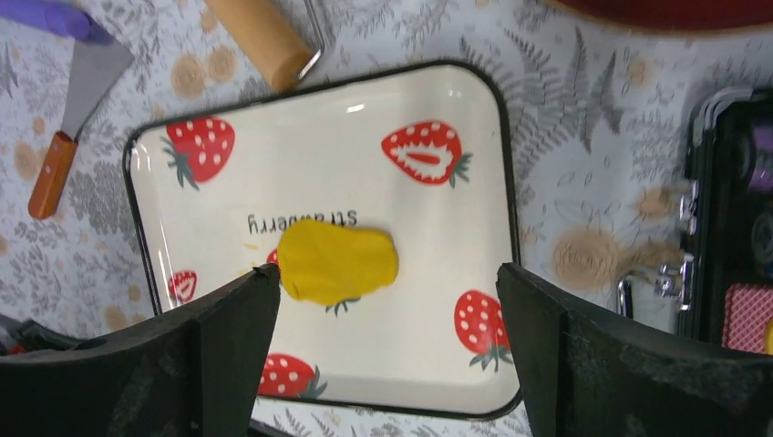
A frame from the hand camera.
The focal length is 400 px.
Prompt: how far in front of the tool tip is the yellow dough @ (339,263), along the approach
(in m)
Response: approximately 0.104 meters

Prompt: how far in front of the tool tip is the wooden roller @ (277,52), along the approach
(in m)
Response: approximately 0.192 meters

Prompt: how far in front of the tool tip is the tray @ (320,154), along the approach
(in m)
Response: approximately 0.168 meters

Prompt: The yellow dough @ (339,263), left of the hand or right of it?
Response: left

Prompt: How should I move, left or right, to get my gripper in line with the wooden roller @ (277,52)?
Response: left

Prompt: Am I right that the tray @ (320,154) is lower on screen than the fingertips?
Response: no

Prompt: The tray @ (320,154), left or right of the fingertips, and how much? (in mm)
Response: left 57 millimeters

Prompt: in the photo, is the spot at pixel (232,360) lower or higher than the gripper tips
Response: lower

